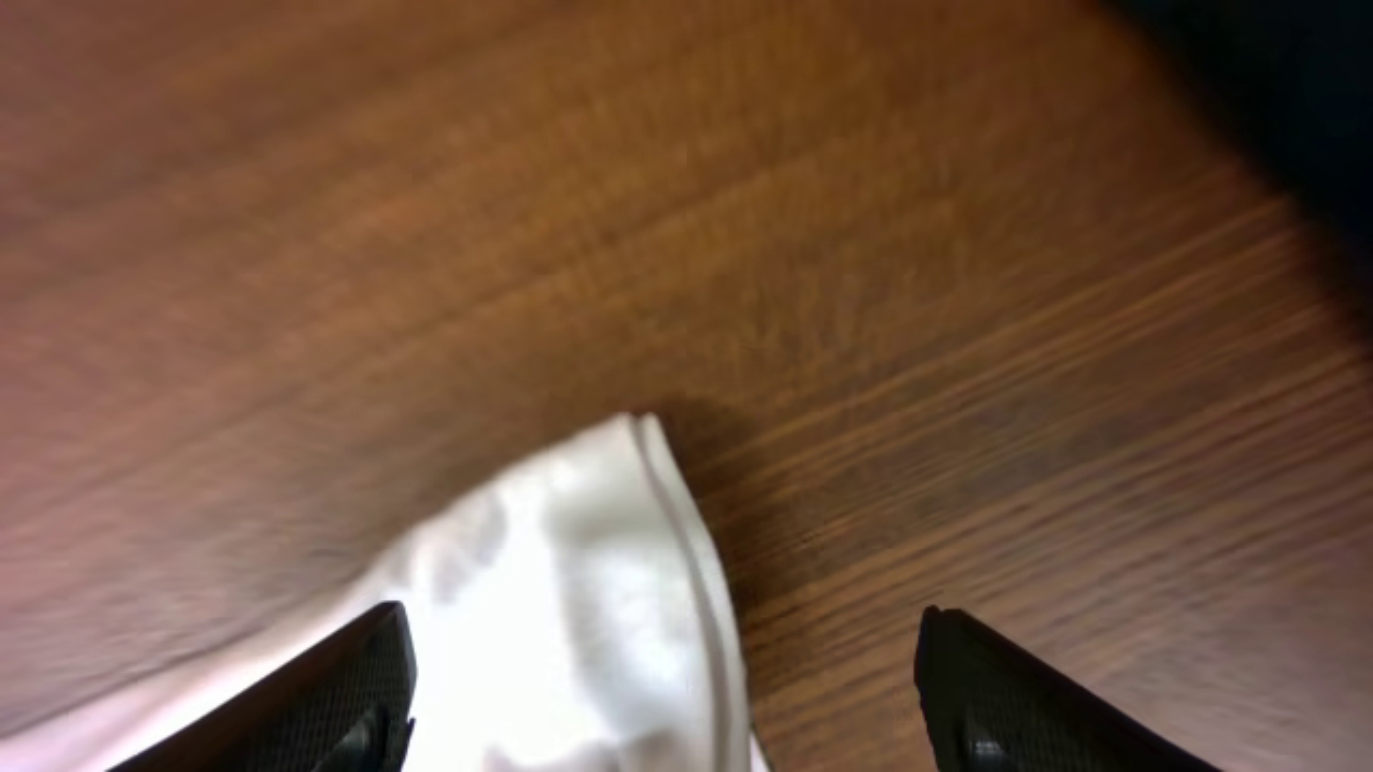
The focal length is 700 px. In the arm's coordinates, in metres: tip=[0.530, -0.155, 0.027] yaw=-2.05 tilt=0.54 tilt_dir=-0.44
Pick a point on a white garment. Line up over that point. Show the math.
White garment: pixel (554, 582)
Where the gripper would land: (682, 599)
Gap right in the picture ~ -0.023 m
Gap up in the picture ~ 0.003 m
Picture right, in the arm's axes = (cos(yaw), sin(yaw)) = (cos(-2.05), sin(-2.05)) = (-0.461, -0.887)
Picture up, in the arm's axes = (-sin(yaw), cos(yaw)) = (0.887, -0.461)
Move = gap right * picture right + gap up * picture up = -0.023 * (-0.461, -0.887) + 0.003 * (0.887, -0.461) = (0.013, 0.019) m
New position = tip + move = (0.530, -0.155) + (0.013, 0.019) = (0.543, -0.136) m
Distance to move = sqrt(0.013**2 + 0.019**2) = 0.023 m
Lined up before moving (within 0.02 m)? 0.023 >= 0.02, so no
